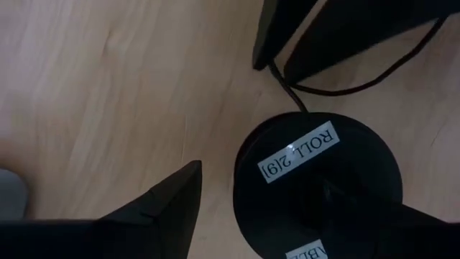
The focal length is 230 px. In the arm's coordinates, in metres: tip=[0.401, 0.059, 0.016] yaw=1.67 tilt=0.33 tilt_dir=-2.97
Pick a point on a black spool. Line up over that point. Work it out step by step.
Black spool: pixel (316, 183)
Spot straight below the gripper: (253, 172)
Offset right in the picture ≈ 0.023 m
Offset up in the picture ≈ 0.000 m
Picture right, in the arm's axes = (cos(yaw), sin(yaw)) = (cos(1.67), sin(1.67)) = (-0.099, 0.995)
Picture up, in the arm's axes = (-sin(yaw), cos(yaw)) = (-0.995, -0.099)
Move = offset right × picture right + offset up × picture up = 0.023 × (-0.099, 0.995) + 0.000 × (-0.995, -0.099) = (-0.002, 0.023) m
Goal = tip + move = (0.401, 0.059) + (-0.002, 0.023) = (0.399, 0.082) m
Distance to move = √((-0.002)² + 0.023²) = 0.023 m
Lined up already (within 0.02 m)? 0.023 ≥ 0.02, so no
